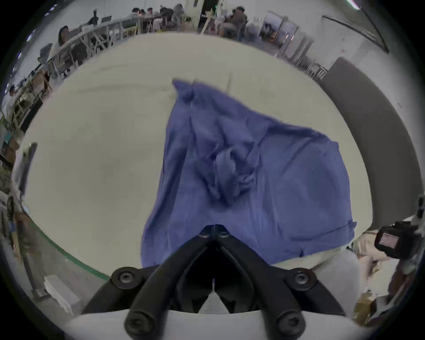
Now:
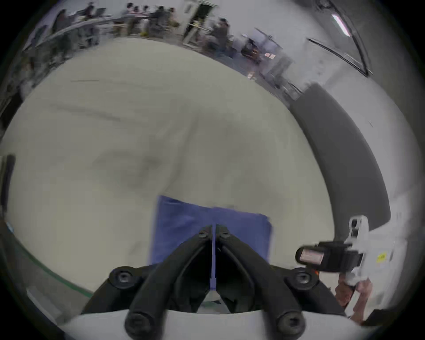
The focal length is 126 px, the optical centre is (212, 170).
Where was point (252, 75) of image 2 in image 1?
[275, 57]
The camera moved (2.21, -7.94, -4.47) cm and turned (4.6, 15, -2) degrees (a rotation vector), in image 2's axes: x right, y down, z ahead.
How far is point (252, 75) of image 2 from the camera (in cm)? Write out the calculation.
Match in image 1: (275, 57)
Lens distortion: too large to triangulate
Depth by eye: about 383.7 cm
